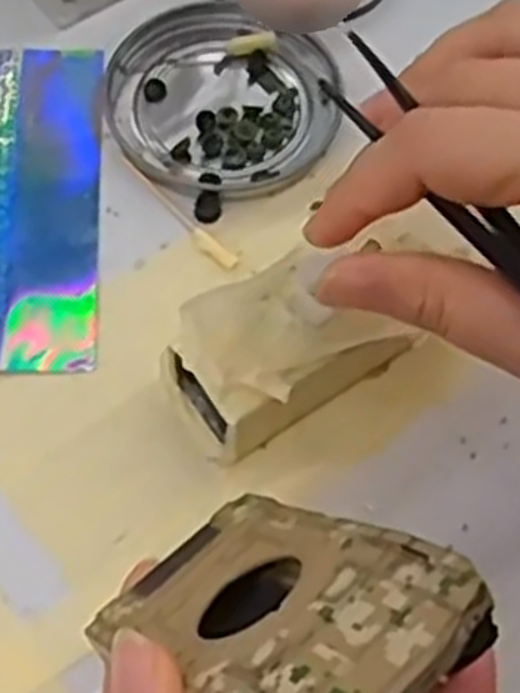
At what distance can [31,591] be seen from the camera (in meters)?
0.290

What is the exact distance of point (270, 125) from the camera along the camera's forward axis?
1.185 feet

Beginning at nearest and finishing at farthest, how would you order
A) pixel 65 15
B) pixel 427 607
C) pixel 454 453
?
pixel 427 607, pixel 454 453, pixel 65 15

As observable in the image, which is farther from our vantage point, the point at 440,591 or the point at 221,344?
the point at 221,344

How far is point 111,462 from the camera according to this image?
12.12 inches

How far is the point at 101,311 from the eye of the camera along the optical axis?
329 mm

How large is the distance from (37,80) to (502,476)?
20.2 centimetres

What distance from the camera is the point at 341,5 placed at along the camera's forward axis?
0.379 metres

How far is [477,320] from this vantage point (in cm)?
24.7

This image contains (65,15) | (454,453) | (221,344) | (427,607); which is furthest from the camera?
(65,15)

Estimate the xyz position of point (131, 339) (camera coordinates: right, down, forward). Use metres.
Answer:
(-0.039, -0.002, 0.324)

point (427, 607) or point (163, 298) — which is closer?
point (427, 607)

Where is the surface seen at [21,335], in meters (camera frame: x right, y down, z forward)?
(-0.073, -0.003, 0.323)

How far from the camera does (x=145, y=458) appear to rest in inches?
12.15

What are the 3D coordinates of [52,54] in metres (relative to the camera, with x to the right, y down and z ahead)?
(-0.073, -0.103, 0.369)

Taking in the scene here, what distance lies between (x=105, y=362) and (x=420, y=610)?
6.39 inches

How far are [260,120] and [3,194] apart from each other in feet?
0.296

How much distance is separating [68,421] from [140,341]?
1.28 inches

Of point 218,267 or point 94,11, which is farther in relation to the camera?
point 94,11

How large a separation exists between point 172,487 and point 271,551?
8.0 centimetres

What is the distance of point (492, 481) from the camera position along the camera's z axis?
311 mm

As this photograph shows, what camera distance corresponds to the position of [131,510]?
301mm

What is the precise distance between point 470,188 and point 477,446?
0.341ft
